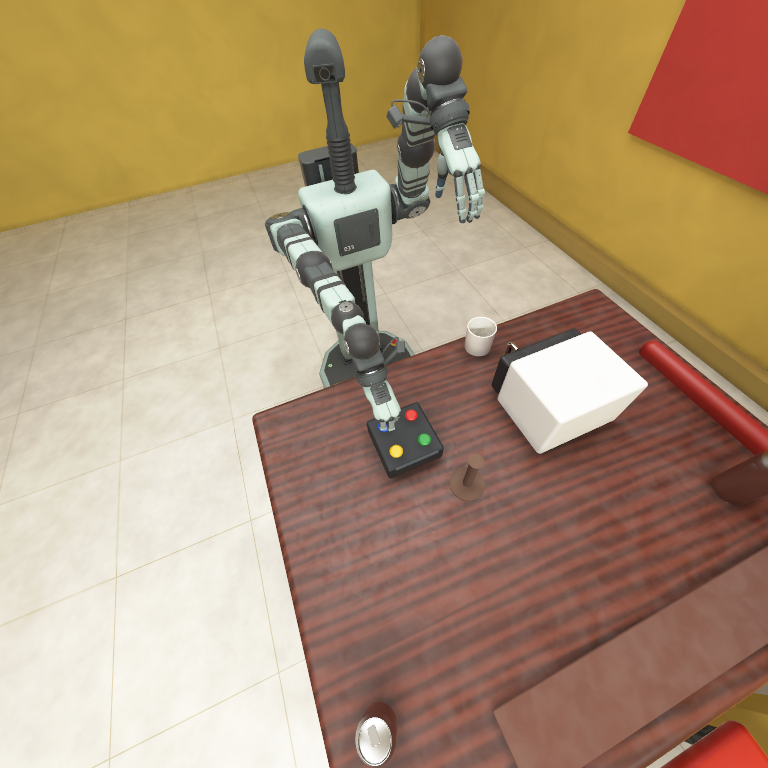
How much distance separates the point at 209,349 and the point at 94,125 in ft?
8.607

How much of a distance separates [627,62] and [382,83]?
264.4 cm

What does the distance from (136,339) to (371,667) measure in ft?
8.365

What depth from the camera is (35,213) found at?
3.368 m

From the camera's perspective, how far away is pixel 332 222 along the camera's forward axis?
103.9 centimetres

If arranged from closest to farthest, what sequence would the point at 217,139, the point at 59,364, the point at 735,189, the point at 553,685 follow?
the point at 553,685, the point at 735,189, the point at 59,364, the point at 217,139

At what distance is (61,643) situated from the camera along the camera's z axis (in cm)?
140.5

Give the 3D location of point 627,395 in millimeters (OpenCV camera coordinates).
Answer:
(579, 27, 825)

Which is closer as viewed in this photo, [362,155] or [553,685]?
[553,685]

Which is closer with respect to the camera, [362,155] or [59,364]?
[59,364]

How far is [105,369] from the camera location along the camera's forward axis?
225.3 cm

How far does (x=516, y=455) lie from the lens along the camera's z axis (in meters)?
0.934

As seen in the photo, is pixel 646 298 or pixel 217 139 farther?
pixel 217 139

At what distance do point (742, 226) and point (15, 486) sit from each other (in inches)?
153.97

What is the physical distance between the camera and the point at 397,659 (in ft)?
2.298

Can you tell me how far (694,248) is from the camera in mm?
1921

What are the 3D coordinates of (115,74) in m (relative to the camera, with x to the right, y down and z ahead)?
(-2.250, -2.594, 2.907)

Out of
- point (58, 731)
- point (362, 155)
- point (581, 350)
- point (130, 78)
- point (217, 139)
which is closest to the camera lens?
point (581, 350)

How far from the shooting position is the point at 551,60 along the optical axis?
230.8cm

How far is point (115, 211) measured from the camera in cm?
347.4

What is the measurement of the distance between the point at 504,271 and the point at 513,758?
8.415 feet

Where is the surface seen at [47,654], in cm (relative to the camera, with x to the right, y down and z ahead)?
(-134.5, 108.1, 138.6)

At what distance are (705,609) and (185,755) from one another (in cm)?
164.6
